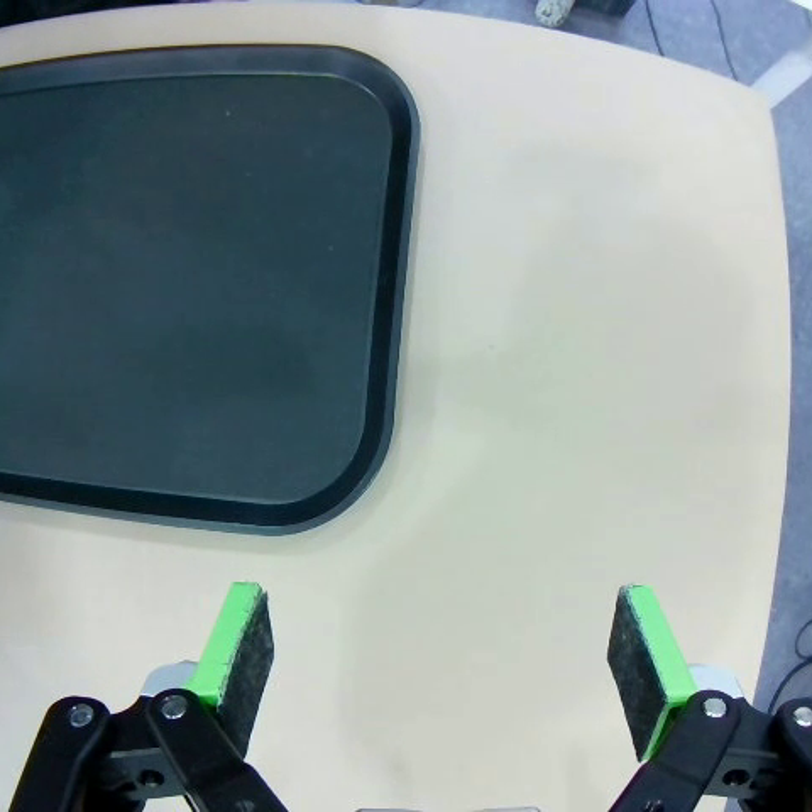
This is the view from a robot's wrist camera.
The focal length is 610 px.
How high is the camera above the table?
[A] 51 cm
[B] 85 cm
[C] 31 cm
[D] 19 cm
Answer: C
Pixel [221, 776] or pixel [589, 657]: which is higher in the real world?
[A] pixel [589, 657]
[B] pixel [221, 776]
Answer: B
